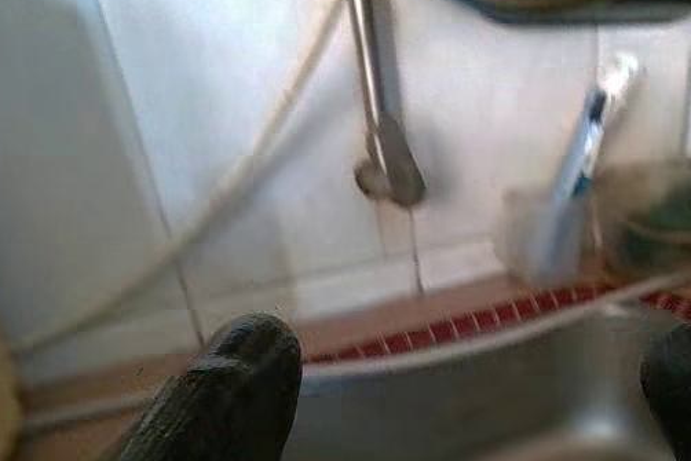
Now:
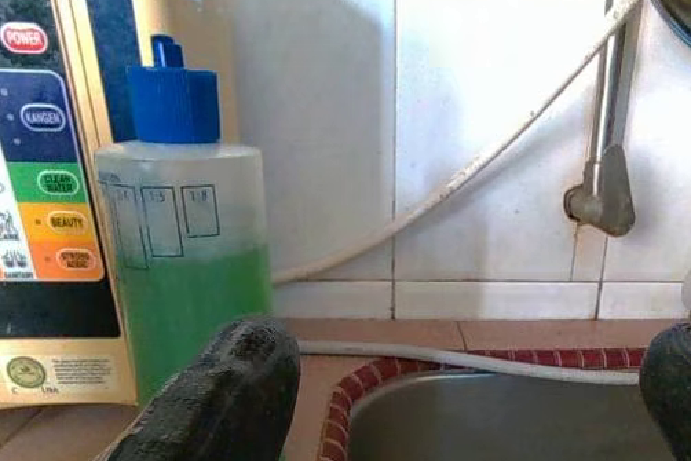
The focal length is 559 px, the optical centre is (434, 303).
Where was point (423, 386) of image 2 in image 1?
hidden
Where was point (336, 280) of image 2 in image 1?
[119, 318]
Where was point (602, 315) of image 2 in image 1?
[425, 286]
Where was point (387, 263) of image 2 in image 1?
[177, 287]
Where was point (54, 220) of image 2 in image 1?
out of view
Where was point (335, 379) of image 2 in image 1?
hidden
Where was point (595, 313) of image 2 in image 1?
[417, 285]
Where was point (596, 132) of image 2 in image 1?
[368, 101]
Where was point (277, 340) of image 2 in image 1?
on the gripper
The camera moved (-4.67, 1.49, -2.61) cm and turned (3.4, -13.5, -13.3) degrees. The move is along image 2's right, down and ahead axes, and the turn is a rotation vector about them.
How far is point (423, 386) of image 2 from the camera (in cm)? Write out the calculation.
Same point in image 1: hidden, so can't triangulate
Depth ≈ 41.8 cm
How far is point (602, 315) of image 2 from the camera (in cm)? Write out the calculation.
Same point in image 1: (425, 286)
Lens distortion: small
Corrected for the turn = (425, 286) rotated by (-3.4, 13.5, 13.3) degrees = (558, 333)
Parallax in x = 558 - 602 = -44 px
Pixels from centre = 558 - 434 = 124 px
Depth = (focal length × move right - pixels from centre × move ahead) / parallax = (559 × (-4.67) - 124 × (-2.61)) / (-44) = (-2610.53 - (-323.64)) / (-44) = -2286.89 / (-44) = 52.0 cm
